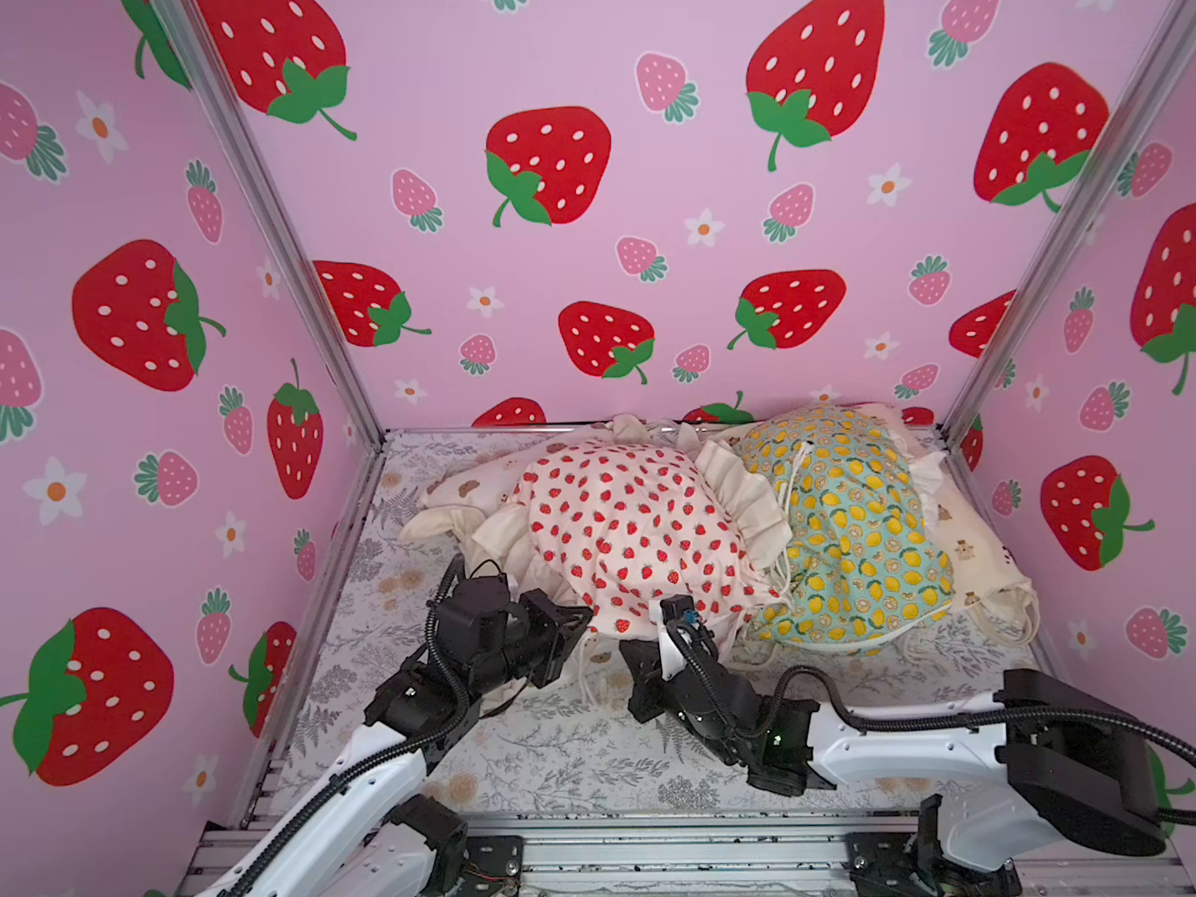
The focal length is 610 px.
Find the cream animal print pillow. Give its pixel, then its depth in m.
(989, 583), 0.933 m
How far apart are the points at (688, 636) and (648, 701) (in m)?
0.091
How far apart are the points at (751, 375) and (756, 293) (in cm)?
18.7
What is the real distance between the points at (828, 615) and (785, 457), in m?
0.240
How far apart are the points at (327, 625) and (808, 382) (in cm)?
97.6
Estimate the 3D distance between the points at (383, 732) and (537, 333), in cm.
77.4
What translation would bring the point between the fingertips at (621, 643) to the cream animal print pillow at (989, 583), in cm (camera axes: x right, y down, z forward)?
56.2, -5.4, 15.3
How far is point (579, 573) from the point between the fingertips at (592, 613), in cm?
5.8
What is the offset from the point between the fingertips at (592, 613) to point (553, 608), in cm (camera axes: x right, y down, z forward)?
-4.5, -1.3, -3.7
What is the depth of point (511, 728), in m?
0.871
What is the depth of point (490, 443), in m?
1.229
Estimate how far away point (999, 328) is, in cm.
108.5
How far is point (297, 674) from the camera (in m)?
0.969
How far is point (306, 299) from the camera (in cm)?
99.7
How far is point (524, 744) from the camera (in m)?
0.857
